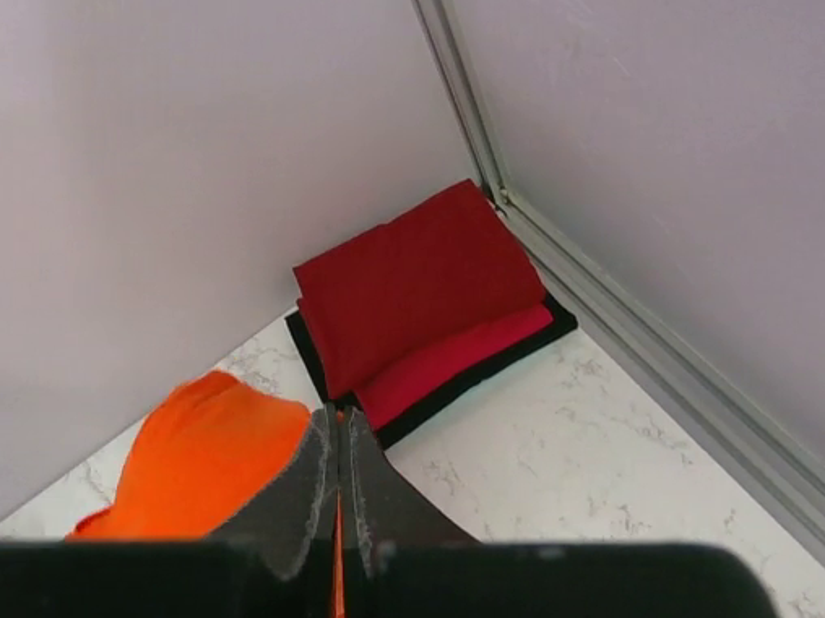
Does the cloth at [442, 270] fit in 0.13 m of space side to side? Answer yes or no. no
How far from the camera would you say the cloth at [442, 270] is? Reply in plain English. In camera coordinates, the cloth at [442, 270] has a depth of 0.699 m.
